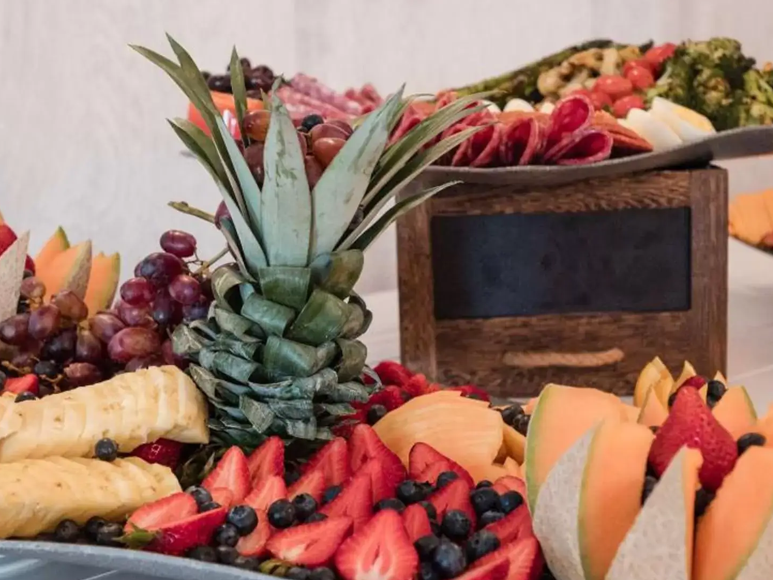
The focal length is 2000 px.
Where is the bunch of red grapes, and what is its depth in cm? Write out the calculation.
Position in the image: (109, 329)
Opposite edges: (4, 365), (208, 280)
Size in the image = √((208 − 4)² + (365 − 280)²) = 221 px
Real size ≈ 12.7 cm
Distance = focal length × real size ÷ size in the image = 2000 × 12.7 ÷ 221 = 114.9 cm
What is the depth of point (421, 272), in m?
1.35
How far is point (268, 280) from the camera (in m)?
1.06
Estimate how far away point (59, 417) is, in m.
1.04
